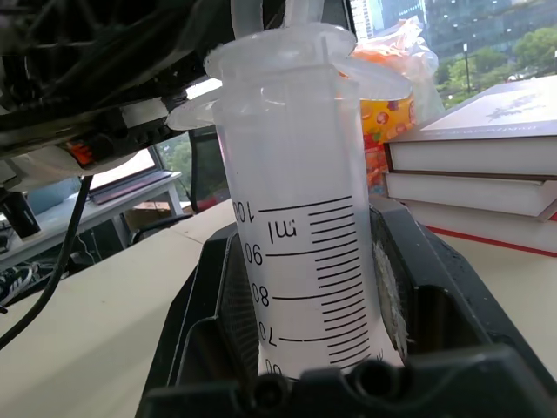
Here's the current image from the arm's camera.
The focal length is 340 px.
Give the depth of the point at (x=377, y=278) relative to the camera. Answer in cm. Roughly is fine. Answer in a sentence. From the viewpoint of this photo, the point at (x=377, y=278) is 8 centimetres away.
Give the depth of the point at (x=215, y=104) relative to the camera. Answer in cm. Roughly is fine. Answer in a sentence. From the viewpoint of this photo, the point at (x=215, y=104) is 8 centimetres away.
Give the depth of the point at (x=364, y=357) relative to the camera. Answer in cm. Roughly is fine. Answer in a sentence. From the viewpoint of this photo, the point at (x=364, y=357) is 8 centimetres away.
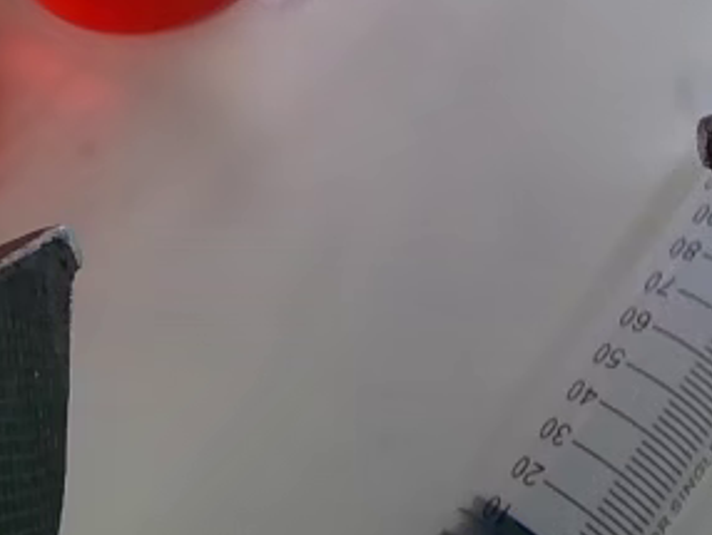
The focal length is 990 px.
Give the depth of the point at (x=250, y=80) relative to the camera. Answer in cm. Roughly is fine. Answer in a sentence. From the viewpoint of this photo, the point at (x=250, y=80) is 24 centimetres away.
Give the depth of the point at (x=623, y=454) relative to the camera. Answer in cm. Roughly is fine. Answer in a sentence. From the viewpoint of this photo, the point at (x=623, y=454) is 21 centimetres away.
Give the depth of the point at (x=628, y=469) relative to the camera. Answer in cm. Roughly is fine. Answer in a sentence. From the viewpoint of this photo, the point at (x=628, y=469) is 20 centimetres away.
